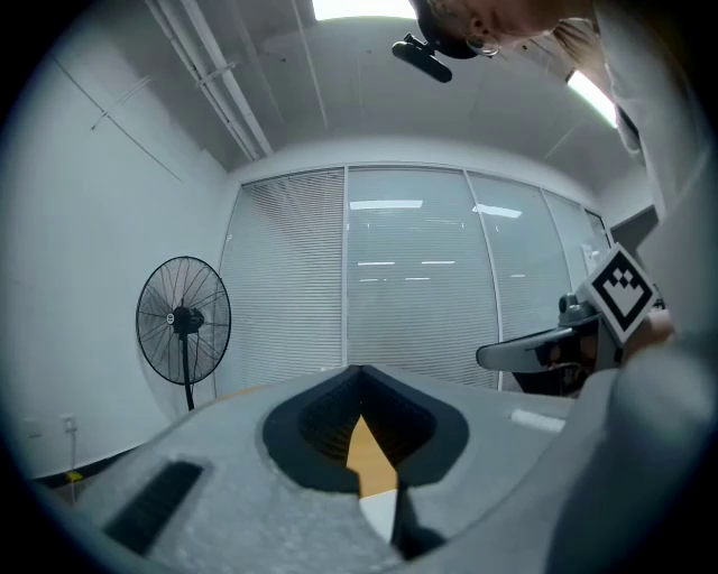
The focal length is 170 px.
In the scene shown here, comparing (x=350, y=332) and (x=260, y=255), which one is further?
(x=260, y=255)

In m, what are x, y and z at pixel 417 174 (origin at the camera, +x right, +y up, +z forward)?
(0.540, 0.998, 1.364)

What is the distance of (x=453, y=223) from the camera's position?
4.056 feet

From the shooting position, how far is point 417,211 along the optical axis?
1.269 m

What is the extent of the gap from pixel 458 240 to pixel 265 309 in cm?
156.4

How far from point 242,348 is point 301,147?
204.2 centimetres

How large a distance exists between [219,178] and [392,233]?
1.920 m

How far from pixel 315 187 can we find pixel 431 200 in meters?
1.013

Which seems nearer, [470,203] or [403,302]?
[403,302]

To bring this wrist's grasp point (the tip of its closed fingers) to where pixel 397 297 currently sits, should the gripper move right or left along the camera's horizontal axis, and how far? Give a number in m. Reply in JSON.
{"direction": "right", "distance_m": 0.250}

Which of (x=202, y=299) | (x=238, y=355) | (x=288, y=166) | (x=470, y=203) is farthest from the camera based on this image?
(x=288, y=166)

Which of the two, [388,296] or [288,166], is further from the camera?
[288,166]

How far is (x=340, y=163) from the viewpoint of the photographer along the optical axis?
1409mm

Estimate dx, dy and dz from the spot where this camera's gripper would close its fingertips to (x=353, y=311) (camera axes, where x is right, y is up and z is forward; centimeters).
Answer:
(-4.4, -14.0, 100.0)

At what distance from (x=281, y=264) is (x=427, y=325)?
45.31 inches

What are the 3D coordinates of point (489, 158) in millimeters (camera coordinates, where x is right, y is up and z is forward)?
(1524, 1449, 1417)

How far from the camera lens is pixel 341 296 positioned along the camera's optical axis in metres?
1.134

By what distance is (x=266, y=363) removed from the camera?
3.453 ft

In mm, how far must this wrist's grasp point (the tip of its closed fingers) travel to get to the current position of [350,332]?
1010

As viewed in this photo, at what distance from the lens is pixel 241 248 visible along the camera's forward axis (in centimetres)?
126.9

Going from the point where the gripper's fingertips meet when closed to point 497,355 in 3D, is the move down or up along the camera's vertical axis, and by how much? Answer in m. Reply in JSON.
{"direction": "down", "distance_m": 0.021}

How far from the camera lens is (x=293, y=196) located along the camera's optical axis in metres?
1.362

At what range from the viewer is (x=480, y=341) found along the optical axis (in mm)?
1024

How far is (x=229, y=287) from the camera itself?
47.04 inches

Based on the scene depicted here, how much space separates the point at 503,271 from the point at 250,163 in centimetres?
276.9

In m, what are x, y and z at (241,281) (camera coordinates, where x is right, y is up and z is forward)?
(-0.944, 0.001, 1.200)

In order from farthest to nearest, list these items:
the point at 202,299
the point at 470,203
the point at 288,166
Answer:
the point at 288,166
the point at 470,203
the point at 202,299
